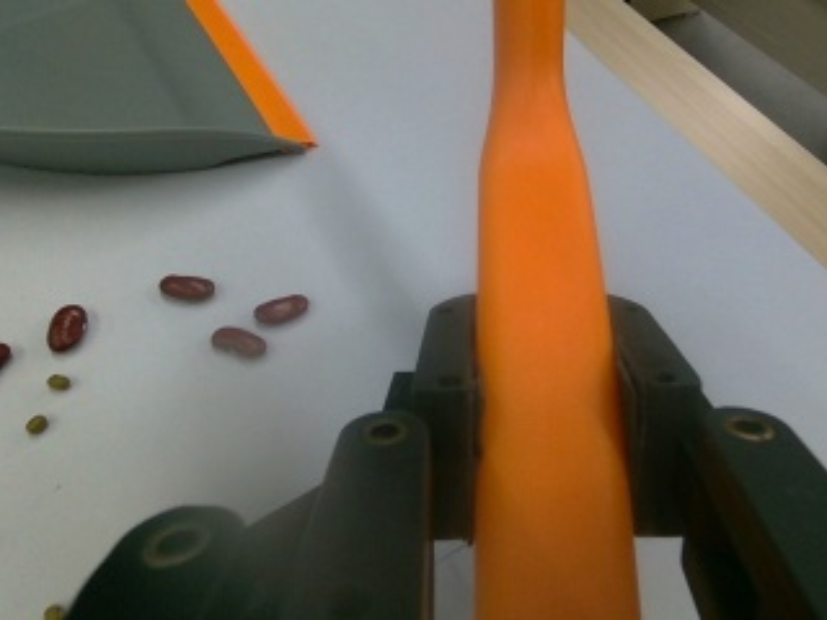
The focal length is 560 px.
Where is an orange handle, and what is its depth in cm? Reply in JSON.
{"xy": [551, 512], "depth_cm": 7.3}
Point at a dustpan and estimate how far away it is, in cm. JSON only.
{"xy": [122, 86], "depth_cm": 22.4}
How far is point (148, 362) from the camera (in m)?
0.163
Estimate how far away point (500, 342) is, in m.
0.083
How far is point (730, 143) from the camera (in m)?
0.312
